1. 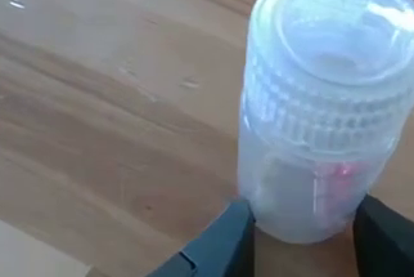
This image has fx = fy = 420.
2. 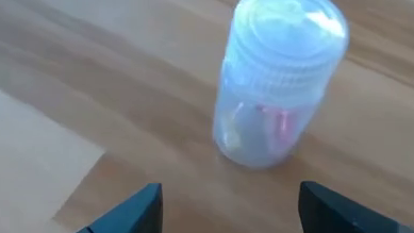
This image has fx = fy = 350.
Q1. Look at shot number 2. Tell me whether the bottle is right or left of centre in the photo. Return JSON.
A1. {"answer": "right"}

